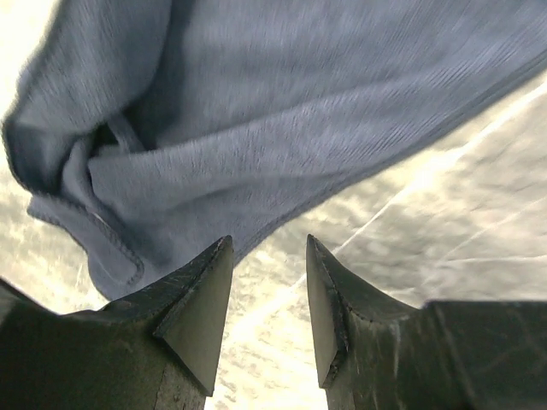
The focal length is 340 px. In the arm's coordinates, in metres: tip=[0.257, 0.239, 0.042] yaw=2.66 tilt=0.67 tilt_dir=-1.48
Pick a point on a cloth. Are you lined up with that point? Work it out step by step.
Cloth: at (172, 125)
Spot straight below the gripper: (293, 221)
Error right in the image: about -0.070 m
Error up in the image: about 0.047 m
Image right, in the arm's axes = (cos(yaw), sin(yaw)) = (cos(2.66), sin(2.66)) = (-0.886, 0.463)
Image up, in the arm's axes = (-sin(yaw), cos(yaw)) = (-0.463, -0.886)
Move = error right * image right + error up * image up = -0.070 * (-0.886, 0.463) + 0.047 * (-0.463, -0.886) = (0.040, -0.074) m
Goal = tip + move = (0.257, 0.239) + (0.040, -0.074) = (0.297, 0.165) m
Length of the move = sqrt(0.040^2 + (-0.074)^2) = 0.084 m
Lined up (within 0.02 m)? 0.084 >= 0.02, so no
